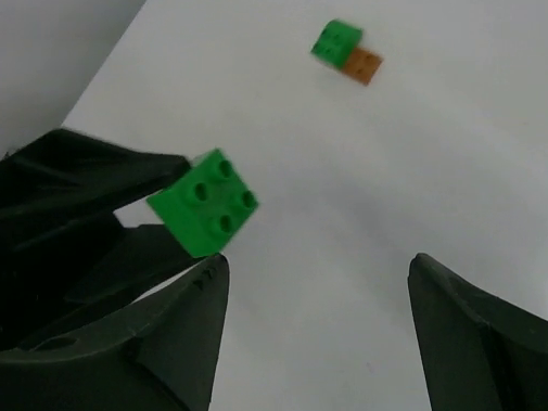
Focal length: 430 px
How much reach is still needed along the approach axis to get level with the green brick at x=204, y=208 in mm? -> about 30 mm
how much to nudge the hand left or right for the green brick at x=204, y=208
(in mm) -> 46 mm to the left
